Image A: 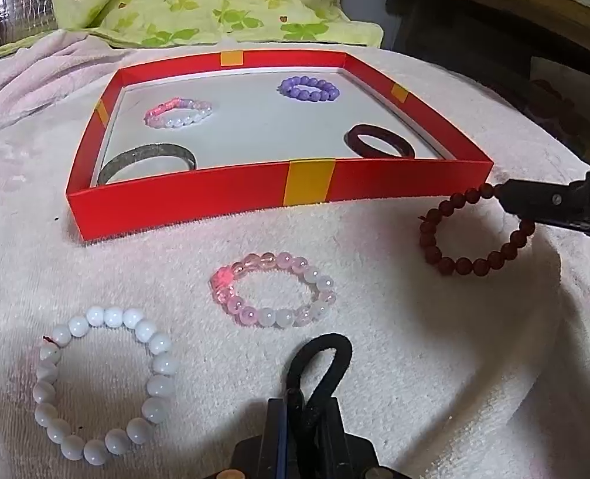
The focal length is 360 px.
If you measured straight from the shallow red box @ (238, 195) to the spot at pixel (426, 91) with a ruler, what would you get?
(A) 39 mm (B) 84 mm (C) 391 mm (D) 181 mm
C

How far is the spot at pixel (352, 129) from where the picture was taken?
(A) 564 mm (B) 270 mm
B

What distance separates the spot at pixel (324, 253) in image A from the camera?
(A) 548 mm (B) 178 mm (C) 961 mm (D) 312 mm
B

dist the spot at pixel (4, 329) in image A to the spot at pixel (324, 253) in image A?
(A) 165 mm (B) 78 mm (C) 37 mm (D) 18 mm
A

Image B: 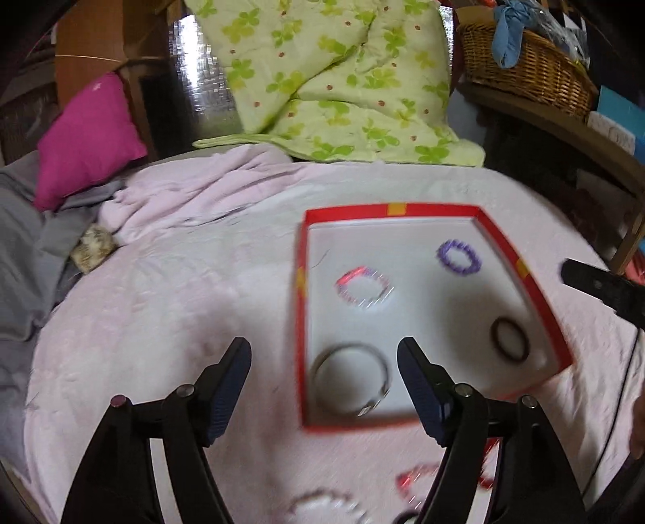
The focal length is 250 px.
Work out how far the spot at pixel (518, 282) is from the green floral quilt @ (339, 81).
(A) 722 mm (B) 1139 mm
A

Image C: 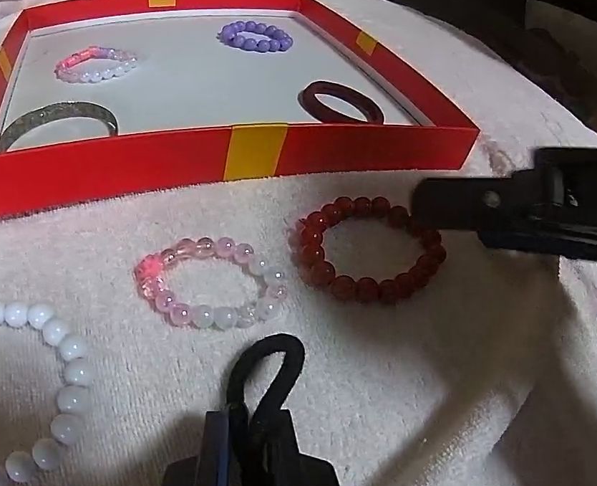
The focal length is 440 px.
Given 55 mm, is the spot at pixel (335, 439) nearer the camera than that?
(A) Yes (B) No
B

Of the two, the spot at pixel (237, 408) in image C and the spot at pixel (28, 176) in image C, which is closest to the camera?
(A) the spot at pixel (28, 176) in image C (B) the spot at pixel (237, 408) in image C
B

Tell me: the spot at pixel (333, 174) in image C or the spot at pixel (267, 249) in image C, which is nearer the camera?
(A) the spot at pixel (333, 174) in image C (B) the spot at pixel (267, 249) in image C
B

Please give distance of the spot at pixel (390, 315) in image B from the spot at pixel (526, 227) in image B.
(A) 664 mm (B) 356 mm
B

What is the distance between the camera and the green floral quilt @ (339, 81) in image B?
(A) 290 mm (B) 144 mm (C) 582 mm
C

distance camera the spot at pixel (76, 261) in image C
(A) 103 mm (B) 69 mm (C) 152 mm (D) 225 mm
C

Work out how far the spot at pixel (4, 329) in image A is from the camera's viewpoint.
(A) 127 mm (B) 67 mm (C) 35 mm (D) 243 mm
A

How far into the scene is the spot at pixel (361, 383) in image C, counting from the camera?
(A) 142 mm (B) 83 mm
A

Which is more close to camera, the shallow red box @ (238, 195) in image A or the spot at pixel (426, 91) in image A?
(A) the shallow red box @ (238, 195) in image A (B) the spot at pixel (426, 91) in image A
A

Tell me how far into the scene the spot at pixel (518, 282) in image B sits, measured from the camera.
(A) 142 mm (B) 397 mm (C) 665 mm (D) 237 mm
D

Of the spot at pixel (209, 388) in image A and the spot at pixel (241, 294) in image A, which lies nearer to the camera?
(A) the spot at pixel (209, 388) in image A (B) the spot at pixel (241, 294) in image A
A

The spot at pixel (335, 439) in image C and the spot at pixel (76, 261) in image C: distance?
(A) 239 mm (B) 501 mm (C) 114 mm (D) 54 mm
C

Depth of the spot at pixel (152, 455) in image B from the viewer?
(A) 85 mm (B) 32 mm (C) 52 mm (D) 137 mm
D

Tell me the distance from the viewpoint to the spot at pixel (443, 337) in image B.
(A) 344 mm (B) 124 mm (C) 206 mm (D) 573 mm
C

